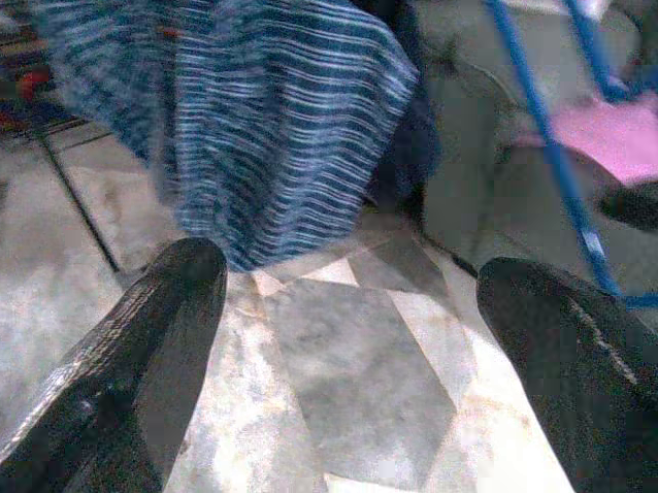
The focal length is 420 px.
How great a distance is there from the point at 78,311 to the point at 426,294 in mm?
789

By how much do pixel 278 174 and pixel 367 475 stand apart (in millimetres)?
558

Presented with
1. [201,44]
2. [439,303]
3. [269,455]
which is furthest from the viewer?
[439,303]

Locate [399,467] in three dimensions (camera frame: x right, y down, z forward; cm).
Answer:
(12.7, 39.8, 75.2)

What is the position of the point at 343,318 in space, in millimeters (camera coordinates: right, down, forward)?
(34, 162, 955)

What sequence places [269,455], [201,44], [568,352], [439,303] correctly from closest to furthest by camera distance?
1. [568,352]
2. [201,44]
3. [269,455]
4. [439,303]

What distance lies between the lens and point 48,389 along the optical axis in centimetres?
5.5

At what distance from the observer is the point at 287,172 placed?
50.4cm

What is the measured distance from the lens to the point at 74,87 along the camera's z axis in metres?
0.49

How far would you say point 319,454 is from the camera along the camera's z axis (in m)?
0.76

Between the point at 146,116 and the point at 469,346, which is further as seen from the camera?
the point at 469,346

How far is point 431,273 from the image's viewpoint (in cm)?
106.6

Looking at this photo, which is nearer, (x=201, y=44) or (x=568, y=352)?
(x=568, y=352)

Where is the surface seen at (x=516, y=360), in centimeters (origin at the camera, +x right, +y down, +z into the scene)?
(3.9, 2.4, 8.7)

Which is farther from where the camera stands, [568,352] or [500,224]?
[500,224]

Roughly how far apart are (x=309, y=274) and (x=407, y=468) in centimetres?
46.8

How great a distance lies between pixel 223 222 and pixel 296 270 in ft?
1.58

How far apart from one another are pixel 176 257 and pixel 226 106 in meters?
0.41

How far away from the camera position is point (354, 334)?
0.93m

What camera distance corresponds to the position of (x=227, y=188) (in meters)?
0.53

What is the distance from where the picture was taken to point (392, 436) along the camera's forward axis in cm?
79.0

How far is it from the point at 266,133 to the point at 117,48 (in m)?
0.18

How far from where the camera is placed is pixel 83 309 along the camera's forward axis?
0.92 meters
